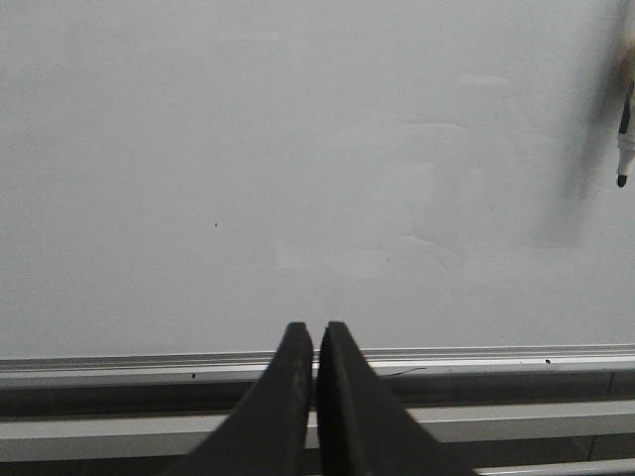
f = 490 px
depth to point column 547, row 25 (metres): 0.261
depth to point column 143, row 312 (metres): 0.293
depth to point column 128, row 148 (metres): 0.260
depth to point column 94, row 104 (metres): 0.251
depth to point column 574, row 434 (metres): 0.361
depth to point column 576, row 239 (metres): 0.306
